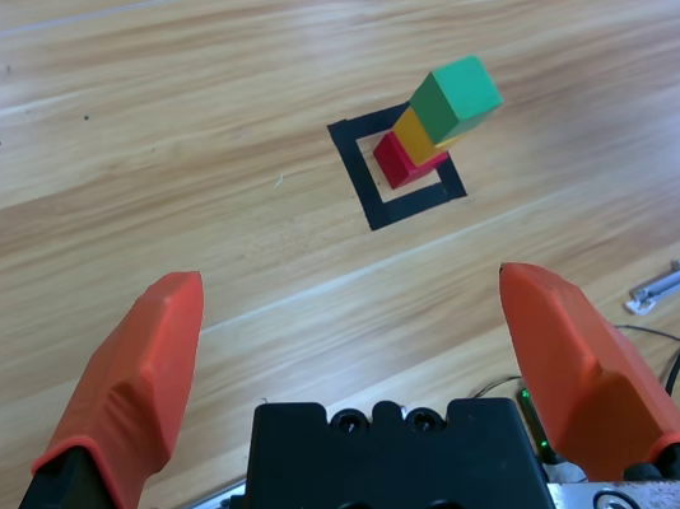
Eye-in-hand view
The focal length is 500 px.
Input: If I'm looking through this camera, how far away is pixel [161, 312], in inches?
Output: ~4.3 inches
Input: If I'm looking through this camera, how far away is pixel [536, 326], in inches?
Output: ~4.6 inches
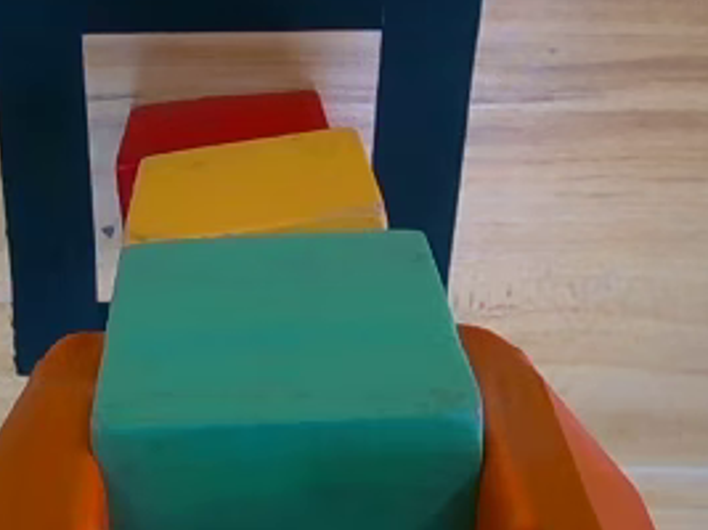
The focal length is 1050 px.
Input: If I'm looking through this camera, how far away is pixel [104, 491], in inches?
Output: ~4.4 inches
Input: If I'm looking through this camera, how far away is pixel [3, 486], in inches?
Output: ~4.1 inches
